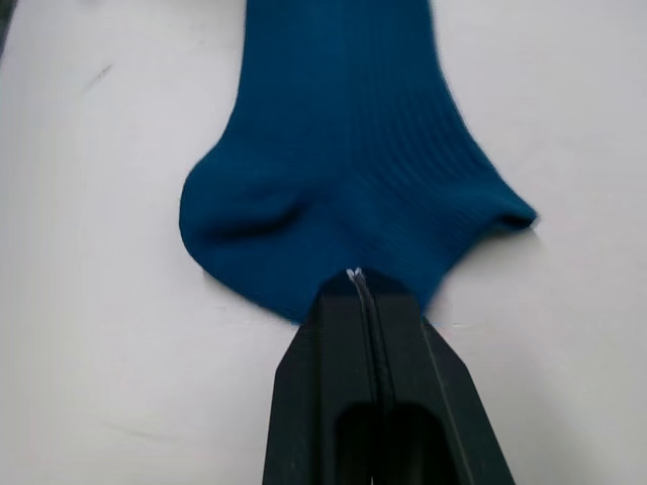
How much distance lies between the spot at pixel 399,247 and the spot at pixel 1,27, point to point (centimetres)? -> 21.0 centimetres
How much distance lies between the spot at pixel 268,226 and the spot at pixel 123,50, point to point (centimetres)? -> 11.7 centimetres
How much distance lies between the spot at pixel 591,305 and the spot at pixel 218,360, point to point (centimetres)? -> 9.8 centimetres
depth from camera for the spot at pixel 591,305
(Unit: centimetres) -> 10.2 centimetres
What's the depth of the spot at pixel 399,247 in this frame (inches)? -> 4.4 inches
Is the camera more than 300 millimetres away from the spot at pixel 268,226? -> no
